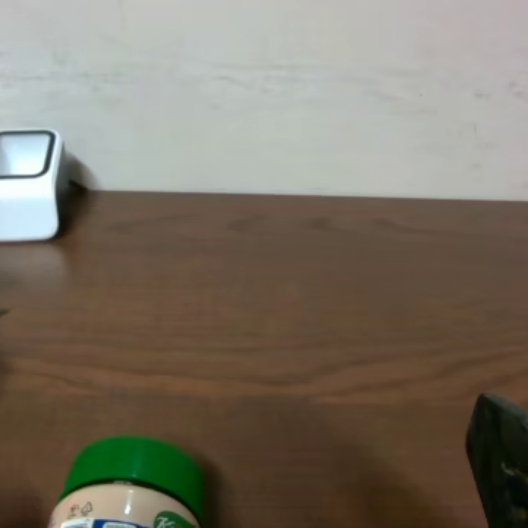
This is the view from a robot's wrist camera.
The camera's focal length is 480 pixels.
[request] What is the forward (approach-axis) distance from the jaw tips to the jar seen at (x=134, y=489)? No need to be exact. Tell me briefly.
[reply] Approximately 6 cm.
[request] Does aligning the hand with the jar seen at (x=134, y=489) involve moving right?
[reply] No.
